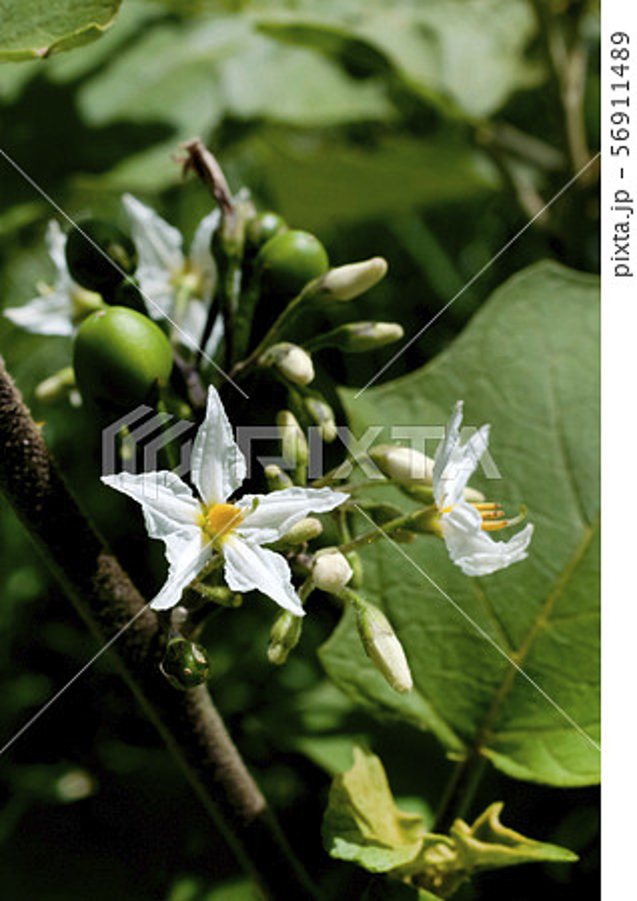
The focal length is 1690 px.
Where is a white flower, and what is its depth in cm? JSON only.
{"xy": [221, 517], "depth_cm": 18.1}
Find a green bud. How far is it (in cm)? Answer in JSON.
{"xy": [357, 337], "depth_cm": 20.2}
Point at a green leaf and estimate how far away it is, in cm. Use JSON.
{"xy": [515, 601], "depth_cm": 22.6}
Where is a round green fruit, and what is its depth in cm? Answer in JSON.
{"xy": [121, 357], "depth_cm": 18.2}
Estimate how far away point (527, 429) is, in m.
0.235
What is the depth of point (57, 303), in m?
0.215
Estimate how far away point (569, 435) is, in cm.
23.6
